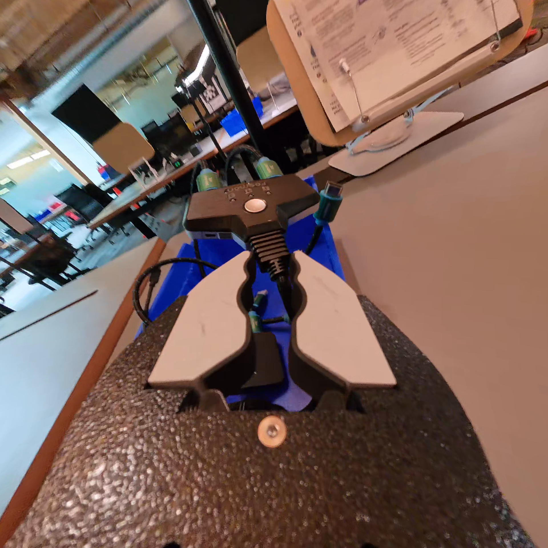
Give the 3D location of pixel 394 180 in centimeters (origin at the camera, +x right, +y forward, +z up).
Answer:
(20.8, 39.6, 16.1)

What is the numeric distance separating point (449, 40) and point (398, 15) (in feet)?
0.270

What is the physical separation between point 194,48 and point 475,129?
62.35 inches

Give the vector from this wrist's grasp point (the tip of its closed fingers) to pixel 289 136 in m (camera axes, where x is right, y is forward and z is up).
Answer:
(0.121, 1.608, 1.040)

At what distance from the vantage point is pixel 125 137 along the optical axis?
4.944 feet

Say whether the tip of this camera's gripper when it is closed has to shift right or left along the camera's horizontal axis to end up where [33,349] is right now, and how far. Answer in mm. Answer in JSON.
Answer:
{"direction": "left", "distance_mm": 574}

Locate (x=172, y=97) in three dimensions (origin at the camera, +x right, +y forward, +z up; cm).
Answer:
(-142.7, 323.3, 247.8)

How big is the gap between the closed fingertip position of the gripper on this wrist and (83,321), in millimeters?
589

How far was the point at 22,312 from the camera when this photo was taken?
82.3cm

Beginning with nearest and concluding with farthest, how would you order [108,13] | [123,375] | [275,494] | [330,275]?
[275,494], [123,375], [330,275], [108,13]

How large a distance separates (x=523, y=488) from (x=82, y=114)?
2075 mm

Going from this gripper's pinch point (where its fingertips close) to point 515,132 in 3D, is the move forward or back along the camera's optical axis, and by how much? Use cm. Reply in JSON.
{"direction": "forward", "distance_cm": 19.7}

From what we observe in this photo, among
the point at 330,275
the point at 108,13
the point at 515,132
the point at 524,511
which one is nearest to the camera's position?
the point at 330,275

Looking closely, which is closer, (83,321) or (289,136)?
(83,321)

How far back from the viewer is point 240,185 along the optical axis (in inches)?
6.80

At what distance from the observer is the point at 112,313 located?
48.0 centimetres

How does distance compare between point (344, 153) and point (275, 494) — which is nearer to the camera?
point (275, 494)

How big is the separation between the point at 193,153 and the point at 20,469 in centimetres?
175.7

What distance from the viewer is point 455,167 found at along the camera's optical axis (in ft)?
1.143

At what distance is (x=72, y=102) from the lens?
1310 mm

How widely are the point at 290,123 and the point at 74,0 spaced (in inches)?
242.19

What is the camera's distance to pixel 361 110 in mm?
352

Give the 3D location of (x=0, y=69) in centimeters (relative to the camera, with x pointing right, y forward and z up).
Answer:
(-534.2, 448.5, 399.5)

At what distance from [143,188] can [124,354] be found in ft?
6.689

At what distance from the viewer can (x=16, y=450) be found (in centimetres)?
32.4

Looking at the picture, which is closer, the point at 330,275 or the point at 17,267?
the point at 330,275

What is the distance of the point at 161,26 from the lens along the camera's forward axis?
4.786 meters
